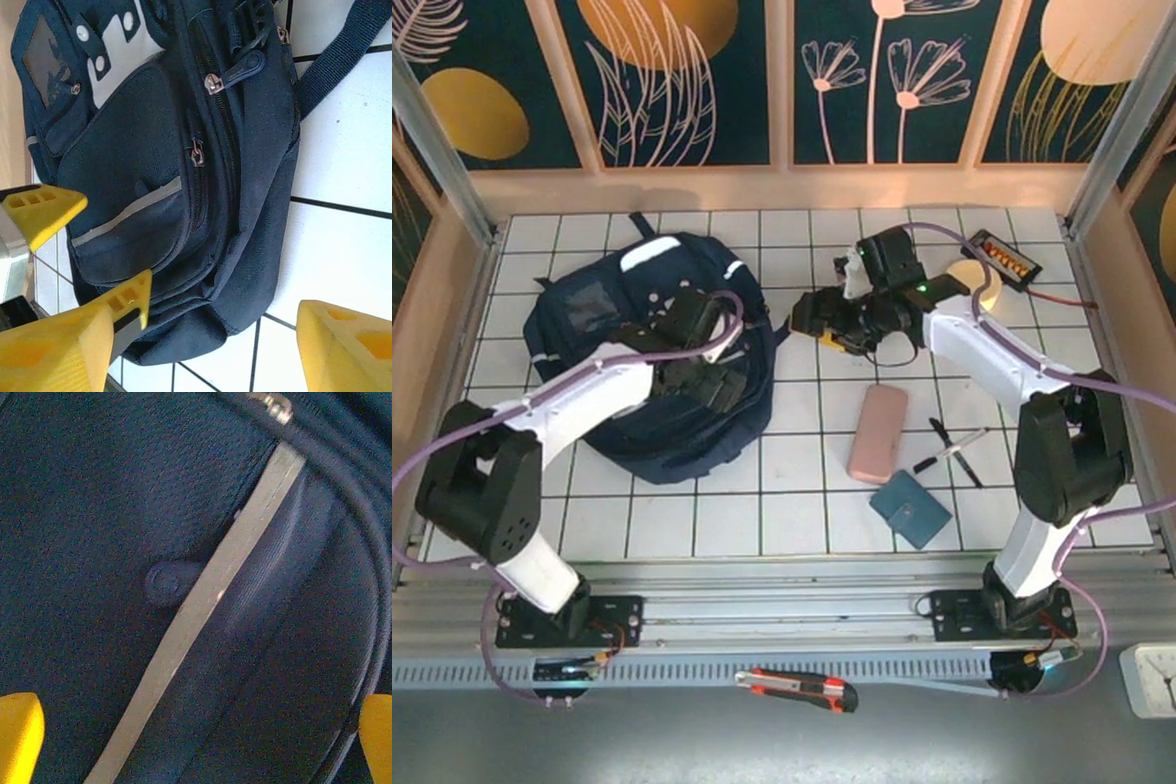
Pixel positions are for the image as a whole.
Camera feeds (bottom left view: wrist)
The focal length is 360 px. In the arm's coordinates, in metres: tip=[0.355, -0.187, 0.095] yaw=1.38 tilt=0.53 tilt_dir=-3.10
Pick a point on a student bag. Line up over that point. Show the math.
Student bag: pixel (70, 543)
Where the gripper would land: (206, 698)
Offset right in the image ≈ -0.047 m
Offset up in the image ≈ 0.049 m
Image right, in the arm's axes = (cos(yaw), sin(yaw)) = (cos(1.38), sin(1.38)) = (0.190, 0.982)
Image up, in the arm's axes = (-sin(yaw), cos(yaw)) = (-0.982, 0.190)
Move = offset right · image right + offset up · image up = -0.047 · (0.190, 0.982) + 0.049 · (-0.982, 0.190) = (-0.057, -0.037) m
New position = tip + move = (0.355, -0.187) + (-0.057, -0.037) = (0.298, -0.224) m
Distance to move = √((-0.057)² + (-0.037)²) = 0.068 m
Already lined up (within 0.02 m)? 0.068 ≥ 0.02, so no
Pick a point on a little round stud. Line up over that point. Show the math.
Little round stud: pixel (165, 582)
Where the gripper would land: (206, 698)
Offset right in the image ≈ -0.014 m
Offset up in the image ≈ 0.035 m
Image right, in the arm's axes = (cos(yaw), sin(yaw)) = (cos(1.38), sin(1.38)) = (0.190, 0.982)
Image up, in the arm's axes = (-sin(yaw), cos(yaw)) = (-0.982, 0.190)
Move = offset right · image right + offset up · image up = -0.014 · (0.190, 0.982) + 0.035 · (-0.982, 0.190) = (-0.037, -0.007) m
New position = tip + move = (0.355, -0.187) + (-0.037, -0.007) = (0.318, -0.194) m
Distance to move = √((-0.037)² + (-0.007)²) = 0.038 m
Already lined up (within 0.02 m)? 0.038 ≥ 0.02, so no
